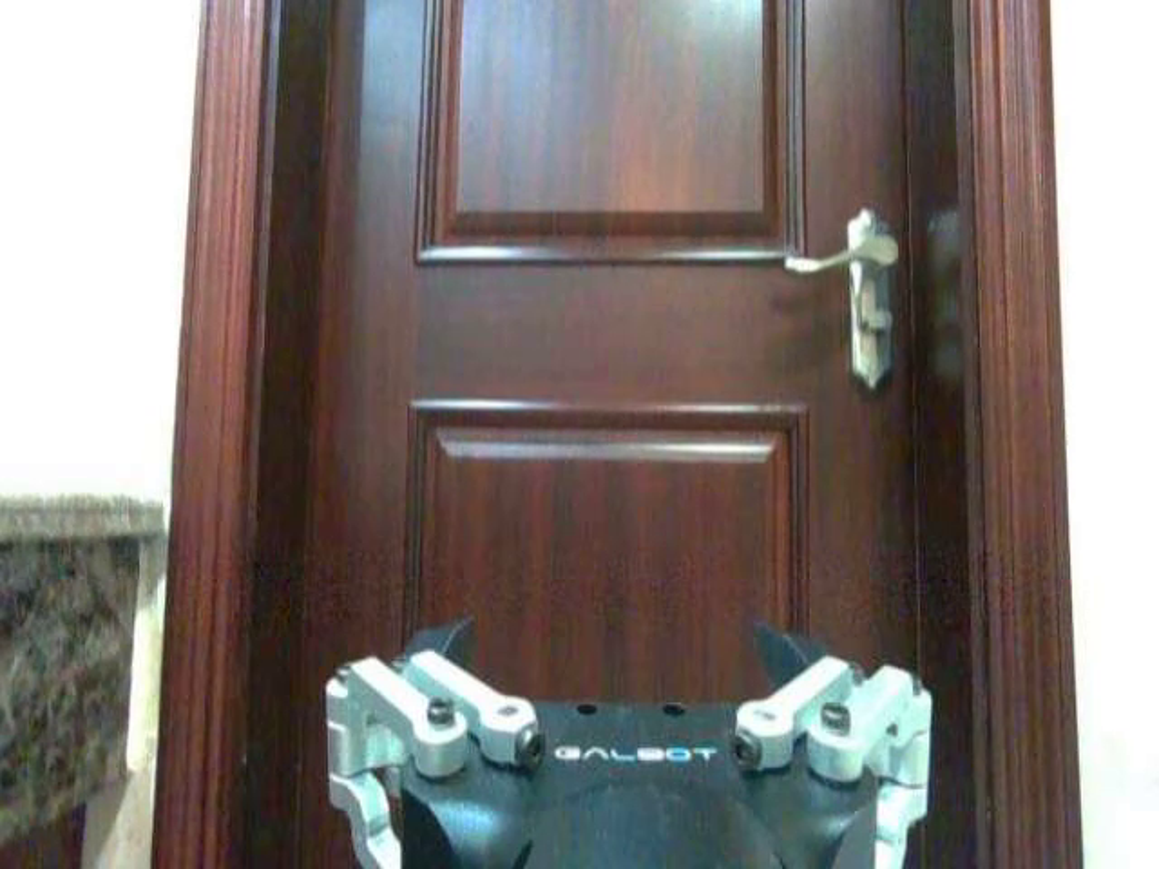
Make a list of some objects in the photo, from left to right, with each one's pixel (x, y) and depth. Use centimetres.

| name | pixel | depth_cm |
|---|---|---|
| stone countertop | [28, 518] | 41.1 |
| brown wooden door | [576, 399] | 64.7 |

